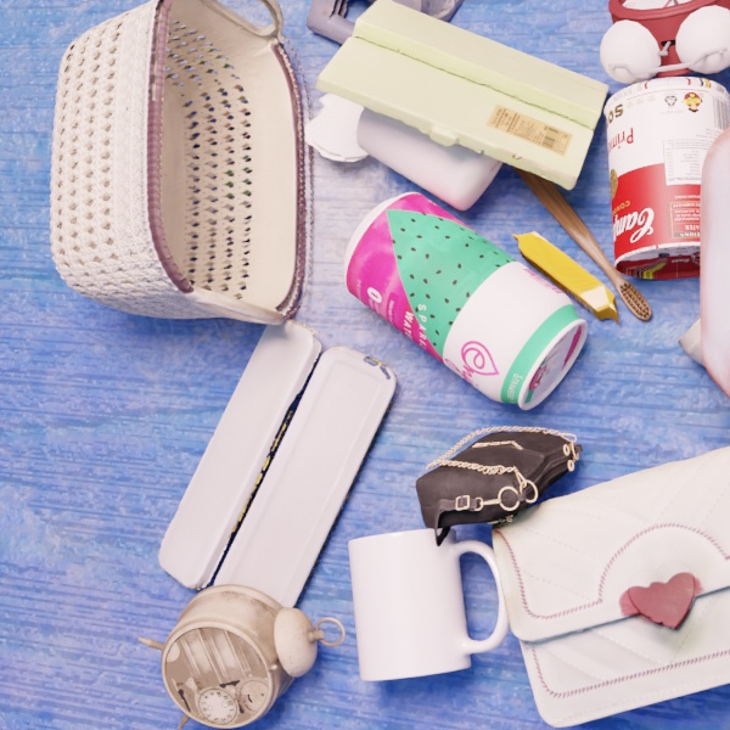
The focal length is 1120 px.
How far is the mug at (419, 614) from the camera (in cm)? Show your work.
Edge pixels: (353, 605), (505, 605)
Actual size ≈ 10.1 cm
Apparent size = 505 - 353 = 152 px
Distance from the camera = focal length * actual size / apparent size = 1120 * 10.1 / 152 = 74.4 cm
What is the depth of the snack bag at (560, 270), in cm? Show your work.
Edge pixels: (514, 235), (618, 320)
Actual size ≈ 9.6 cm
Apparent size = sqrt((618 - 514)^2 + (320 - 235)^2) = 134 px
Distance from the camera = focal length * actual size / apparent size = 1120 * 9.6 / 134 = 80.2 cm
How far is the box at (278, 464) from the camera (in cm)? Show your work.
Edge pixels: (312, 331), (190, 588)
Actual size ≈ 20.9 cm
Apparent size = sqrt((312 - 190)^2 + (588 - 331)^2) = 284 px
Distance from the camera = focal length * actual size / apparent size = 1120 * 20.9 / 284 = 82.4 cm
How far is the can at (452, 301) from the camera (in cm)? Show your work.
Edge pixels: (362, 219), (565, 375)
Actual size ≈ 17.9 cm
Apparent size = sqrt((565 - 362)^2 + (375 - 219)^2) = 256 px
Distance from the camera = focal length * actual size / apparent size = 1120 * 17.9 / 256 = 78.3 cm
